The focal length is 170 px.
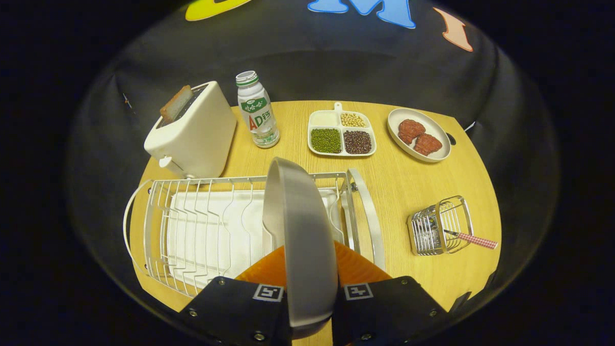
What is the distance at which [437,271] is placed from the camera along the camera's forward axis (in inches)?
7.65

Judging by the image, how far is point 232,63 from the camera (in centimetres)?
34.7

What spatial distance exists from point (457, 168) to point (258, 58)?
653 millimetres

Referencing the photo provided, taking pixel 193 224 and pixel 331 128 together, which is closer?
pixel 193 224

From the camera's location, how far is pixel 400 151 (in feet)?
1.145

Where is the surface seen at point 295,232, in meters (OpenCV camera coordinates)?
(-0.007, 0.035, 0.081)

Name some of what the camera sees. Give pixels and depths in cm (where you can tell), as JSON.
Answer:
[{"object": "small wire basket", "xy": [437, 226]}, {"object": "white wire dish rack", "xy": [209, 221]}, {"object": "red checked handle", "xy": [476, 239]}, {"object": "white toaster", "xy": [193, 132], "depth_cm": 21.5}, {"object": "drink bottle", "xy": [257, 109], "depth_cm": 25.8}, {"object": "wooden table", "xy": [397, 181], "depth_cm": 30.9}]

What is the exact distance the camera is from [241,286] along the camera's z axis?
0.060 meters

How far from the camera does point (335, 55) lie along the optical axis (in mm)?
360

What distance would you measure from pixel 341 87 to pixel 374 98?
0.437 feet

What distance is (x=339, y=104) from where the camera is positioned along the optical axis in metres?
0.405

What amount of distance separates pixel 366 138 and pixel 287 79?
32.1 cm

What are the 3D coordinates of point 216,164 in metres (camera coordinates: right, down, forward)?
(-0.177, -0.019, 0.292)

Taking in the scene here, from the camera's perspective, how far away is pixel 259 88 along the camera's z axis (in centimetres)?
23.4

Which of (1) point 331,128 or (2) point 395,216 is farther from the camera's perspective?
(1) point 331,128

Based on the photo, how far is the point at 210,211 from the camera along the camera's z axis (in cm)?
27.9

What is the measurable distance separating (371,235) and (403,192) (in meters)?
0.203

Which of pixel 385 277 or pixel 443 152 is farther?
pixel 443 152
